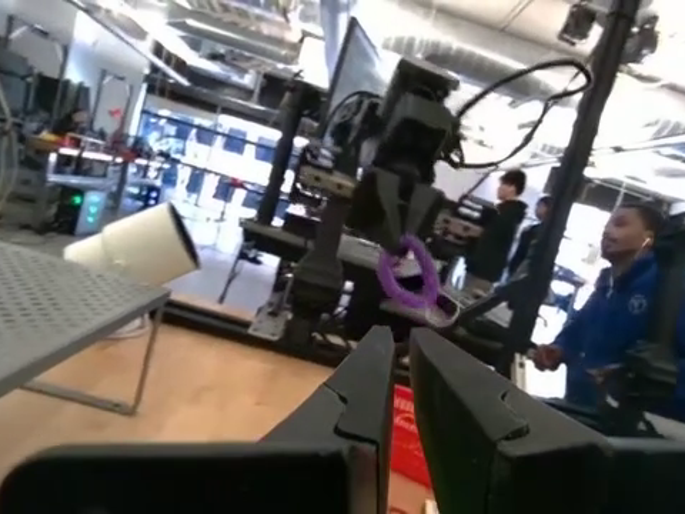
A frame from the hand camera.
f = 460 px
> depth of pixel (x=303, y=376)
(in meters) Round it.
0.70
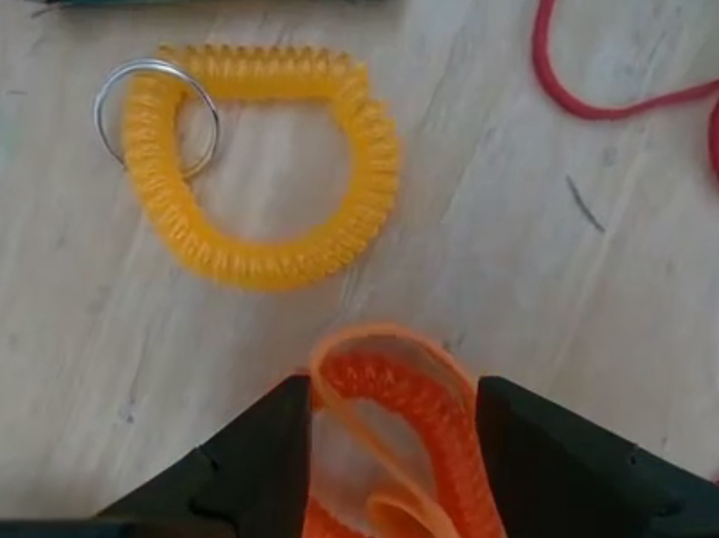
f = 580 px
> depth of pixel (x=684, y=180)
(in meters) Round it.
0.12
